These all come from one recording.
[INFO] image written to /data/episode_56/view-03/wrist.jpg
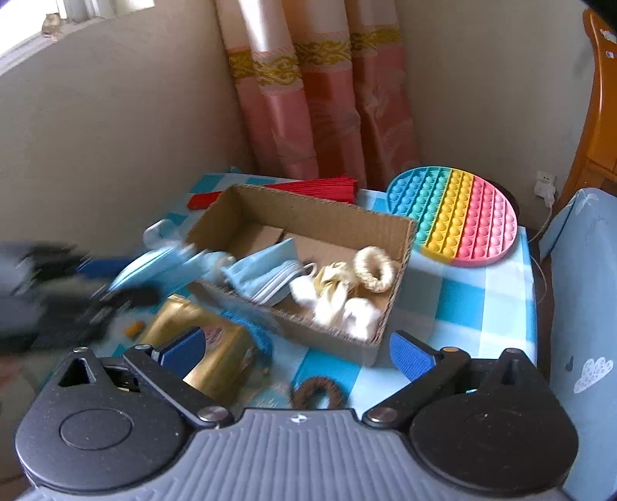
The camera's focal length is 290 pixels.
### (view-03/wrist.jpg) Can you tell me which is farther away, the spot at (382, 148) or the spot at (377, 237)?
the spot at (382, 148)

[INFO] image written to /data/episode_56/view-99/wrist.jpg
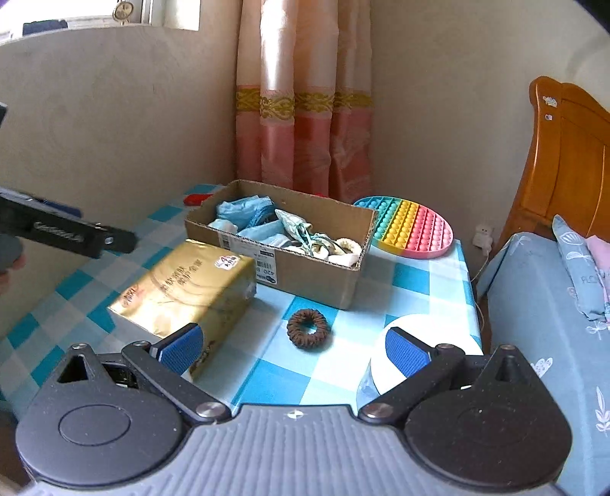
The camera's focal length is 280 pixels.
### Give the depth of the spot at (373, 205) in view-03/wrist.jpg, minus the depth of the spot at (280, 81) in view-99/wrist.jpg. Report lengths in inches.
-3.7 inches

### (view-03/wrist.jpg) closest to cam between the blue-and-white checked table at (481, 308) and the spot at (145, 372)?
the spot at (145, 372)

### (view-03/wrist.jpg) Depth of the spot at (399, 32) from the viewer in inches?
24.2 inches

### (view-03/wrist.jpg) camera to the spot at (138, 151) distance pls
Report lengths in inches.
14.8 inches

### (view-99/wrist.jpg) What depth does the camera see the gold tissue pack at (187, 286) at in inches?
10.0 inches

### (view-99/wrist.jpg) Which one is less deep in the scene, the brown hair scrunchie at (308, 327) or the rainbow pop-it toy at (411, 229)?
the brown hair scrunchie

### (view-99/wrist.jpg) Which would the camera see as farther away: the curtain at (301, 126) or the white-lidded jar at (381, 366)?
the curtain

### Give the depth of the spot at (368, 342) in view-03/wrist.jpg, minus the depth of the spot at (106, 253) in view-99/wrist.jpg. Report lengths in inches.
-7.4 inches

